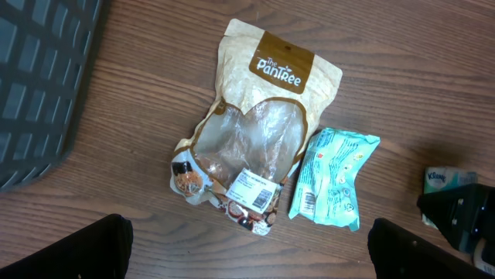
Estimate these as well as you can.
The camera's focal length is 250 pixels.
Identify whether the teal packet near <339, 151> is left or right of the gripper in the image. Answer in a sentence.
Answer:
The side of the gripper that the teal packet near <339, 151> is on is the right.
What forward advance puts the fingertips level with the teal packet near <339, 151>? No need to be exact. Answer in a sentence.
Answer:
To be level with the teal packet near <339, 151>, the gripper must still advance 18 cm.
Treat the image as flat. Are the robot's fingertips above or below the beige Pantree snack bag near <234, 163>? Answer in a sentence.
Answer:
In the image, the robot's fingertips are below the beige Pantree snack bag near <234, 163>.
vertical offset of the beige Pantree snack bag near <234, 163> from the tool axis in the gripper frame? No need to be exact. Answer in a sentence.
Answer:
In the tool frame, the vertical correction needed to align with the beige Pantree snack bag near <234, 163> is 7 cm down.
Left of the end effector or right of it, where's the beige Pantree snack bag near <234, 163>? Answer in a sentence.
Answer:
Relative to the gripper, the beige Pantree snack bag is on the left.
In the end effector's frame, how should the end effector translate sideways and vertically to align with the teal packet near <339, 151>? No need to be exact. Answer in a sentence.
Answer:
The in-plane displacement from the gripper axis to the teal packet near <339, 151> amounts to 10 cm right and 7 cm down.
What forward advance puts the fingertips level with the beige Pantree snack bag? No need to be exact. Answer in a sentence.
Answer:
The beige Pantree snack bag lies ahead of the gripper tips, along the gripper axis, by 17 cm.
